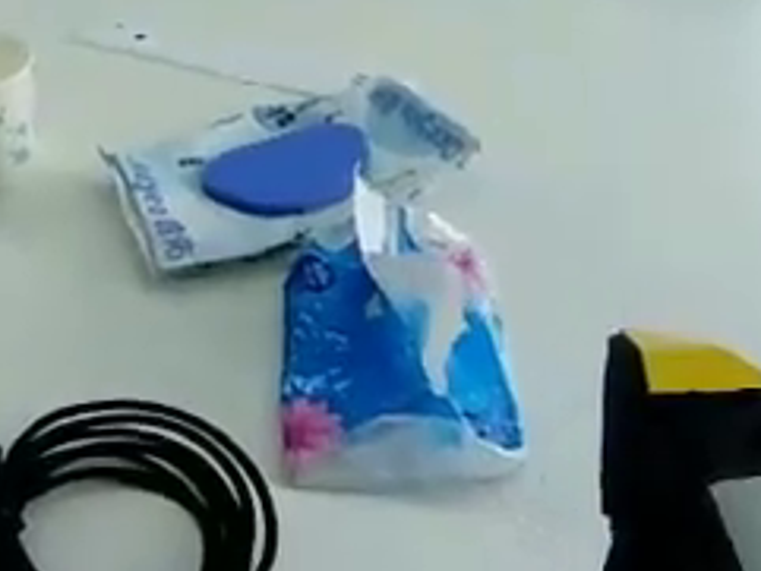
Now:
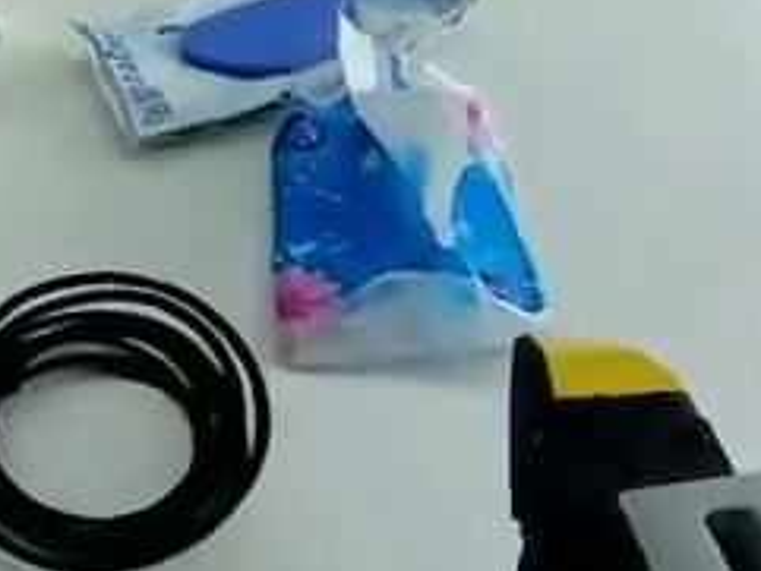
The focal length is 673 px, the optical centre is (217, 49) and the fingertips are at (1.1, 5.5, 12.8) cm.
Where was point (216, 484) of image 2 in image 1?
out of view
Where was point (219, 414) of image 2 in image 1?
[228, 526]
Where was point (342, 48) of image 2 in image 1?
[357, 209]
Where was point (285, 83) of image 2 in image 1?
[299, 224]
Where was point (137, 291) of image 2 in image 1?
[156, 417]
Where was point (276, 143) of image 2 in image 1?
[288, 281]
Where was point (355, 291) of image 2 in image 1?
[355, 428]
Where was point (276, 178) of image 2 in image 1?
[287, 314]
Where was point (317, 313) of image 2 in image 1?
[320, 443]
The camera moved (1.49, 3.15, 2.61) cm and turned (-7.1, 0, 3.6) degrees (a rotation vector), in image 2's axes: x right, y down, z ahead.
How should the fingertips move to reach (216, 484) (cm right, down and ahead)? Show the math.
Same point in image 1: out of view, so can't triangulate
Depth ≈ 18.6 cm
Right of the camera ≈ 0.0 cm
Down from the camera ≈ 14.2 cm
From the fingertips = (right, down, depth) − fingertips = (0.0, 14.2, 18.6) − (1.1, 5.5, 12.8) = (-1.1, 8.7, 5.8) cm
Between the fingers? no
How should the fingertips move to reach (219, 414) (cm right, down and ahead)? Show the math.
Same point in image 1: (228, 526)
Lens distortion: too large to triangulate
Depth ≈ 20.8 cm
Right of the camera ≈ 0.0 cm
Down from the camera ≈ 12.7 cm
From the fingertips = (right, down, depth) − fingertips = (0.0, 12.7, 20.8) − (1.1, 5.5, 12.8) = (-1.1, 7.2, 8.0) cm
Between the fingers? no
